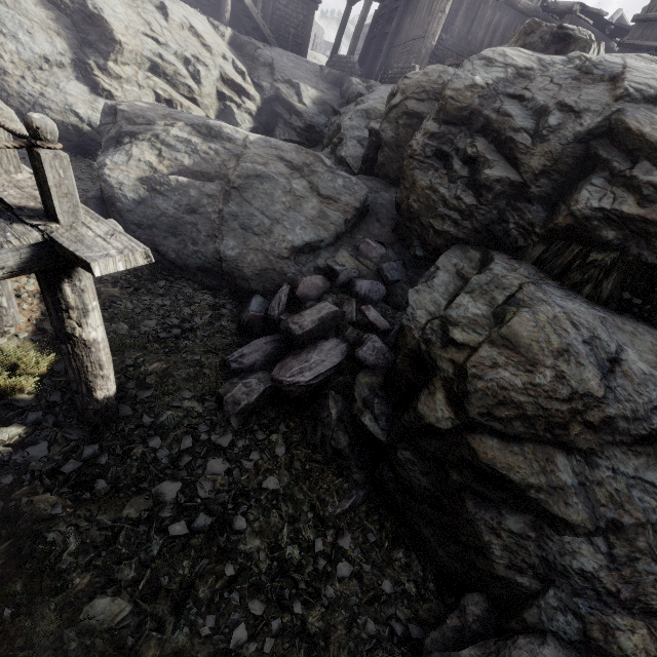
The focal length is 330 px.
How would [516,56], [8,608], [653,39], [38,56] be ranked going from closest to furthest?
[8,608], [516,56], [38,56], [653,39]

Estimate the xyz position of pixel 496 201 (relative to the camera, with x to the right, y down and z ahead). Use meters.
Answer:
(2.88, -2.18, 5.64)

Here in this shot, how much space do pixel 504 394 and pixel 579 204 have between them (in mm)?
3142

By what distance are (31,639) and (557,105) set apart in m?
8.76

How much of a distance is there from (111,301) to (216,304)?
71.3 inches

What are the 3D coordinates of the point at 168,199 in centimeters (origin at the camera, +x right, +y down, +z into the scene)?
(-341, -275, 702)

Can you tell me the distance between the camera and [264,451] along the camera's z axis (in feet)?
14.8

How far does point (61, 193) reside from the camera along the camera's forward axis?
272 cm

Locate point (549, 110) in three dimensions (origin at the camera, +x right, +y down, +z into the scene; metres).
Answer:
(3.54, -3.49, 5.26)

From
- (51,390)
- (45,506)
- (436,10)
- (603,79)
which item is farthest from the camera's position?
(436,10)

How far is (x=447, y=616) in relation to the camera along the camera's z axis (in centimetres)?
367

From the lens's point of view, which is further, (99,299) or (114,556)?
(99,299)

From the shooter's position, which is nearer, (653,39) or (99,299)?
(99,299)

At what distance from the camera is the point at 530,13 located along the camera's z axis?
639 inches

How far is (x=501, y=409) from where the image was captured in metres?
3.54

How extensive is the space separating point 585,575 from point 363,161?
10299 mm

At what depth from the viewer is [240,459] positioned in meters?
4.31

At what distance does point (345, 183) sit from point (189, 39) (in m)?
10.7

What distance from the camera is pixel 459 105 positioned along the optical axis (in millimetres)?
6184

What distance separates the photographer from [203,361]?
549cm

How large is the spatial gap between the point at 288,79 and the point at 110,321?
49.5 feet

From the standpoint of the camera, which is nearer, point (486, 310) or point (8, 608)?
point (8, 608)

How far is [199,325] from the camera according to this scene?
614cm
